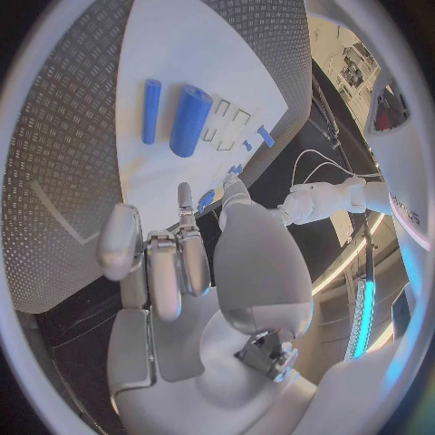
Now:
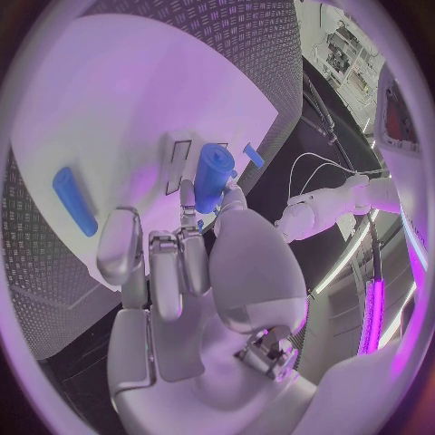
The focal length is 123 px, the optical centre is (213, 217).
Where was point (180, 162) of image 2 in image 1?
[219, 117]
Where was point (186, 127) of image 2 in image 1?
[226, 94]
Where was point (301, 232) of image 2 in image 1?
[300, 215]
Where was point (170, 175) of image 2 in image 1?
[211, 124]
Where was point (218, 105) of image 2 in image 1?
[247, 87]
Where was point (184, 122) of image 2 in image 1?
[226, 90]
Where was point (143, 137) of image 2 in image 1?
[202, 89]
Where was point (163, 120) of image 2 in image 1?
[216, 84]
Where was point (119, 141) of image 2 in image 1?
[189, 84]
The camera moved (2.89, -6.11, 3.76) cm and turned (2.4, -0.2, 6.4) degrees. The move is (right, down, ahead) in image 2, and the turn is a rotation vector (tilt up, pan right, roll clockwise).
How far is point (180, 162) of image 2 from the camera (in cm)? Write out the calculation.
Match in image 1: (219, 117)
Lens distortion: too large to triangulate
Depth by eye ≈ 11.4 cm
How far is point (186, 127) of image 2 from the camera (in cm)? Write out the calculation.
Match in image 1: (226, 94)
Lens distortion: too large to triangulate
Depth by eye ≈ 10.1 cm
